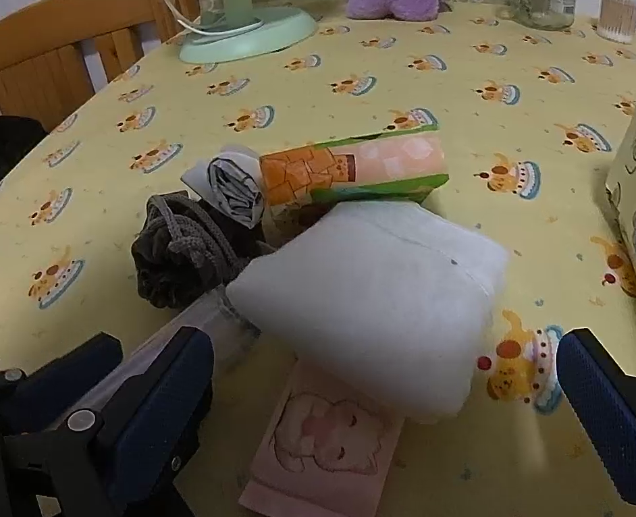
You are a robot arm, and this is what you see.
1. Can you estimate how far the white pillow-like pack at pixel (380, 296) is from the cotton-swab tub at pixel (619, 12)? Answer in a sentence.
From the cotton-swab tub at pixel (619, 12) to the white pillow-like pack at pixel (380, 296) it is 0.515m.
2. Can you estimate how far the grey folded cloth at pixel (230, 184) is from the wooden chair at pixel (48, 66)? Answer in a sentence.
From the wooden chair at pixel (48, 66) to the grey folded cloth at pixel (230, 184) it is 0.848m.
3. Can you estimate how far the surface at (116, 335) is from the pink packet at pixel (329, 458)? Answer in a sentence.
From the pink packet at pixel (329, 458) to the surface at (116, 335) it is 0.110m.
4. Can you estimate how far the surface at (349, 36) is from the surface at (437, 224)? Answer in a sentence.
From the surface at (437, 224) to the surface at (349, 36) it is 0.345m.
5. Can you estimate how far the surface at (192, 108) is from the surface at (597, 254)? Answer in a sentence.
From the surface at (597, 254) to the surface at (192, 108) it is 0.310m.
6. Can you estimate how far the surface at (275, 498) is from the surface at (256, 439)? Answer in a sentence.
From the surface at (256, 439) to the surface at (275, 498) it is 0.025m.
